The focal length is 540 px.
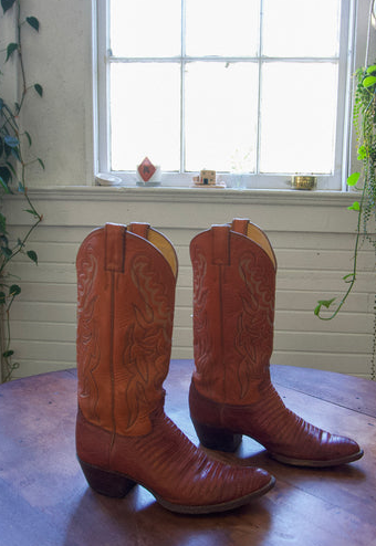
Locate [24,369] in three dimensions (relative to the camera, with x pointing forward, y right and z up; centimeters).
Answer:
(257, -78, -46)

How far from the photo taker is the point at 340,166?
2.49m

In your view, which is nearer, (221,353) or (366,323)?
(221,353)

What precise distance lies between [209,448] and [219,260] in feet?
1.18

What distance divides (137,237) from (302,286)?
168cm

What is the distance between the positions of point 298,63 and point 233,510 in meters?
2.16

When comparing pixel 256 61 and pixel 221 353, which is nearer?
pixel 221 353

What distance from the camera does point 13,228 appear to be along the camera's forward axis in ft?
8.18

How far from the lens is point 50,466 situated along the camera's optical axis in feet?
3.05

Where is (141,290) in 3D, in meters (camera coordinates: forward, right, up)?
(0.85, -0.07, -0.03)

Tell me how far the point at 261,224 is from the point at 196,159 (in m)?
0.46

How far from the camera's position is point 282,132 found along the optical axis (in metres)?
2.52

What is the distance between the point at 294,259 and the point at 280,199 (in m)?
0.27

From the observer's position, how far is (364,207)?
7.54 feet

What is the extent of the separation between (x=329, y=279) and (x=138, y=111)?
1.16 meters

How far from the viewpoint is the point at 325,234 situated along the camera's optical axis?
2.37 meters

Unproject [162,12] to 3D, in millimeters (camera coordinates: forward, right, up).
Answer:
(2524, -114, 1153)

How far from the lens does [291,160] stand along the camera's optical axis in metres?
2.53

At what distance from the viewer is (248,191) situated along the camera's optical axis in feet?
7.71

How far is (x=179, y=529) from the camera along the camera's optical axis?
0.74 metres

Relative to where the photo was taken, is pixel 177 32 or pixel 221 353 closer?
pixel 221 353
